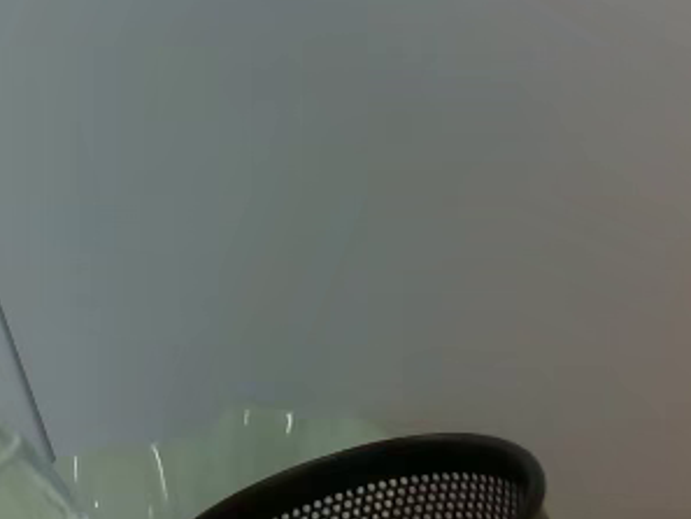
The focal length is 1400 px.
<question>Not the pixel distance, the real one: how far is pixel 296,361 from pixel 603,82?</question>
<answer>Roughly 15.9 centimeters</answer>
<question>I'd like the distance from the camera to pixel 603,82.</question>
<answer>Roughly 42.7 centimeters</answer>
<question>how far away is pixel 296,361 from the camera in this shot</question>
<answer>Roughly 51.6 centimeters</answer>
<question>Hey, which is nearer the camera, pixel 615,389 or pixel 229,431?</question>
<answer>Pixel 615,389</answer>
